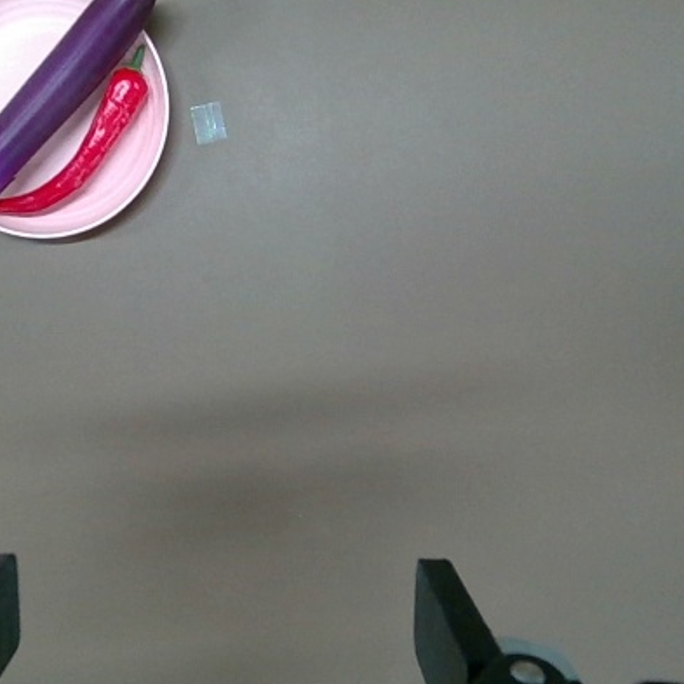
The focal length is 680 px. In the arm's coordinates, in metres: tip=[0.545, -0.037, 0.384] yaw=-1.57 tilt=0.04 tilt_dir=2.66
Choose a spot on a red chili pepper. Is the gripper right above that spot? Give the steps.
Red chili pepper: pixel (127, 89)
Spot straight below the gripper: (260, 332)
Offset right in the image ≈ -0.098 m
Offset up in the image ≈ 0.190 m
Image right, in the arm's axes = (cos(yaw), sin(yaw)) = (cos(-1.57), sin(-1.57)) = (0.001, -1.000)
Image up, in the arm's axes = (-sin(yaw), cos(yaw)) = (1.000, 0.001)
Move = offset right × image right + offset up × image up = -0.098 × (0.001, -1.000) + 0.190 × (1.000, 0.001) = (0.190, 0.098) m
Goal = tip + move = (0.545, -0.037) + (0.190, 0.098) = (0.735, 0.061) m
Distance to move = √(0.190² + 0.098²) = 0.214 m
Lined up (within 0.02 m)? 0.214 ≥ 0.02, so no
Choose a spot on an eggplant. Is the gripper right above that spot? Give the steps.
Eggplant: pixel (89, 51)
Spot straight below the gripper: (260, 332)
Offset right in the image ≈ -0.119 m
Offset up in the image ≈ 0.212 m
Image right, in the arm's axes = (cos(yaw), sin(yaw)) = (cos(-1.57), sin(-1.57)) = (0.001, -1.000)
Image up, in the arm's axes = (-sin(yaw), cos(yaw)) = (1.000, 0.001)
Move = offset right × image right + offset up × image up = -0.119 × (0.001, -1.000) + 0.212 × (1.000, 0.001) = (0.212, 0.119) m
Goal = tip + move = (0.545, -0.037) + (0.212, 0.119) = (0.757, 0.082) m
Distance to move = √(0.212² + 0.119²) = 0.243 m
Lined up (within 0.02 m)? 0.243 ≥ 0.02, so no
